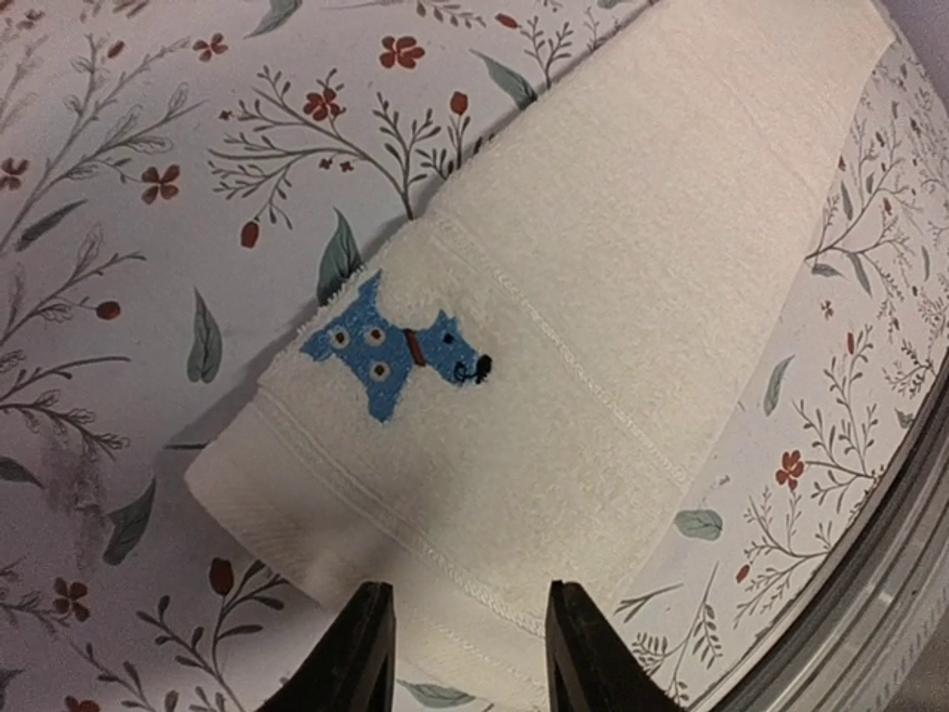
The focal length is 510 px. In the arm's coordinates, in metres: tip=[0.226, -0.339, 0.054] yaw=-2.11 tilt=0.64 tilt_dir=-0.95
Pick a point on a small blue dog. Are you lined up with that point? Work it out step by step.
Small blue dog: pixel (380, 352)
Where the gripper would land if lowered straight down: (423, 547)
Offset right in the image ≈ -0.013 m
Offset up in the image ≈ 0.057 m
Image right, in the arm's axes = (cos(yaw), sin(yaw)) = (cos(-2.11), sin(-2.11)) = (-0.513, -0.858)
Image up, in the arm's axes = (-sin(yaw), cos(yaw)) = (0.858, -0.513)
Move = offset right × image right + offset up × image up = -0.013 × (-0.513, -0.858) + 0.057 × (0.858, -0.513) = (0.056, -0.018) m
Target = tip + move = (0.226, -0.339) + (0.056, -0.018) = (0.282, -0.357) m
Length of the move = √(0.056² + (-0.018)²) = 0.059 m
Lined up (within 0.02 m)? 0.059 ≥ 0.02, so no
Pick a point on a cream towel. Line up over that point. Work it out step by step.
Cream towel: pixel (611, 255)
Where the gripper would land if lowered straight down: (423, 547)
Offset right in the image ≈ 0.065 m
Offset up in the image ≈ 0.094 m
Image right, in the arm's axes = (cos(yaw), sin(yaw)) = (cos(-2.11), sin(-2.11)) = (-0.513, -0.858)
Image up, in the arm's axes = (-sin(yaw), cos(yaw)) = (0.858, -0.513)
Move = offset right × image right + offset up × image up = 0.065 × (-0.513, -0.858) + 0.094 × (0.858, -0.513) = (0.047, -0.104) m
Target = tip + move = (0.226, -0.339) + (0.047, -0.104) = (0.273, -0.443) m
Length of the move = √(0.047² + (-0.104)²) = 0.114 m
Lined up before the move (within 0.02 m)? 0.114 ≥ 0.02, so no
